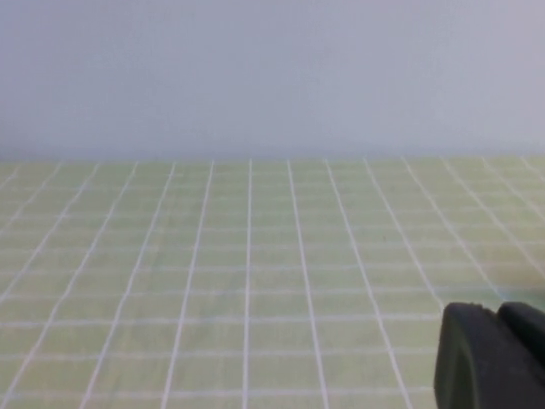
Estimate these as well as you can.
[INFO] camera range to the spot at pixel column 543, row 177: 712 mm.
[INFO] depth to the pale wall at column 260, row 63: 723 mm.
[INFO] depth to the spot at pixel column 64, row 85: 727 mm.
[INFO] the spot at pixel column 141, row 194 depth estimate: 680 mm.
[INFO] more distant: the spot at pixel column 510, row 260 or the spot at pixel column 256, row 31: The spot at pixel column 256, row 31.
[INFO] true distance the pale wall at column 260, row 63 to the spot at pixel column 256, row 31: 37 mm.
[INFO] range to the spot at pixel column 378, row 15: 705 mm.
[INFO] the spot at pixel column 525, row 8 camera distance: 709 mm.
